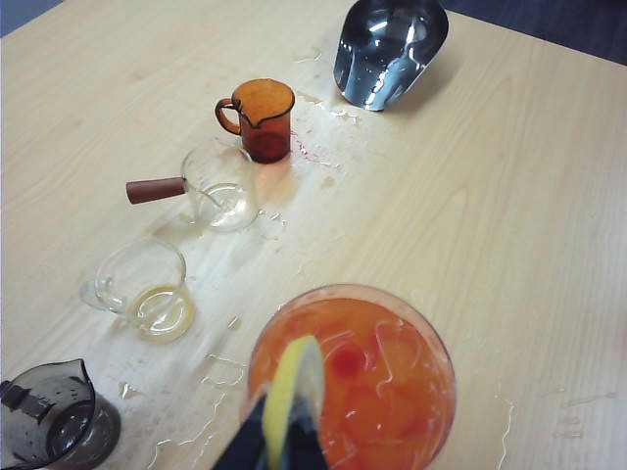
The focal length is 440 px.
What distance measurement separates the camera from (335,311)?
6.42 inches

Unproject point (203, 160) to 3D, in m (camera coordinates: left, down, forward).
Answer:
(0.121, -0.078, 0.455)

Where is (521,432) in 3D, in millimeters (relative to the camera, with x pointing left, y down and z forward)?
(-144, 141, 321)

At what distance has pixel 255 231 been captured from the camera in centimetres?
40.9

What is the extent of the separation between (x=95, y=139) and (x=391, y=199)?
31.2cm

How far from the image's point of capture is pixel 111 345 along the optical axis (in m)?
0.343

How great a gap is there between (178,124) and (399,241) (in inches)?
10.61

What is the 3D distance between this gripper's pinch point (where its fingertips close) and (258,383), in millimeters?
56

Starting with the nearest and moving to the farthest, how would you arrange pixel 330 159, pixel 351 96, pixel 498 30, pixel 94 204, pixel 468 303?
pixel 468 303, pixel 94 204, pixel 330 159, pixel 351 96, pixel 498 30

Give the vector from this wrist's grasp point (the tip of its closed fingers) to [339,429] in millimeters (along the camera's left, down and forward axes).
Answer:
(-15, 25, 49)

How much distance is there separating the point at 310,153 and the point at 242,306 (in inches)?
7.32

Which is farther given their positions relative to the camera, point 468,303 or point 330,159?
point 330,159

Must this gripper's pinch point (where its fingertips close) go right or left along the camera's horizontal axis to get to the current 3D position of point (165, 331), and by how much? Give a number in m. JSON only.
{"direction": "left", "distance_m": 0.114}

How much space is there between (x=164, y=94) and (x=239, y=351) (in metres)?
0.323

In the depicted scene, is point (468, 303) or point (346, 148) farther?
point (346, 148)

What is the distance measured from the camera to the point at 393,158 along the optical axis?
47.0 cm

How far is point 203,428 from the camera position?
0.312m

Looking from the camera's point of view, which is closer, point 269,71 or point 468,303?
point 468,303

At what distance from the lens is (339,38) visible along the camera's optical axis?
0.589m

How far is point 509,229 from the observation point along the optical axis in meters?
0.423

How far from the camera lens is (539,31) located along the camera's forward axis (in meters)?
1.871

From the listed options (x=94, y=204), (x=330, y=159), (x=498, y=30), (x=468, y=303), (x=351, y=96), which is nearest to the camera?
(x=468, y=303)

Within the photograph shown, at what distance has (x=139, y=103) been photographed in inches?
19.68

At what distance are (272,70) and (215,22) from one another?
128 mm

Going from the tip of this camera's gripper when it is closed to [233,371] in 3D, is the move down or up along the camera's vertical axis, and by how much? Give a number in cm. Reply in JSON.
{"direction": "down", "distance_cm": 6.4}

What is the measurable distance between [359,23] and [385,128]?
15.1cm

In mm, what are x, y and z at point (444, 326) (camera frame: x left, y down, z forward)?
(-100, 74, 365)
